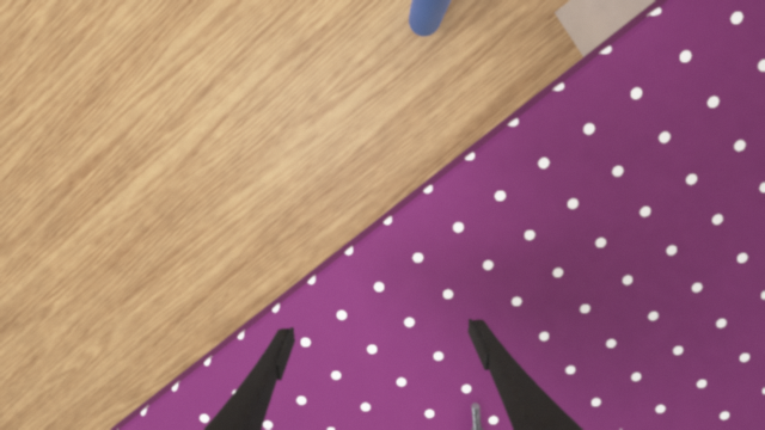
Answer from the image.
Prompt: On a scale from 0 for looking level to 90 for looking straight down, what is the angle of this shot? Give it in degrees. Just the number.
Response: 78

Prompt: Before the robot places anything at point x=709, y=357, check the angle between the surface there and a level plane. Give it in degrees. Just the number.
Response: 0

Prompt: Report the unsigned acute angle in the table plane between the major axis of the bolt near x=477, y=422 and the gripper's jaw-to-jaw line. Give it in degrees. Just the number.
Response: 86

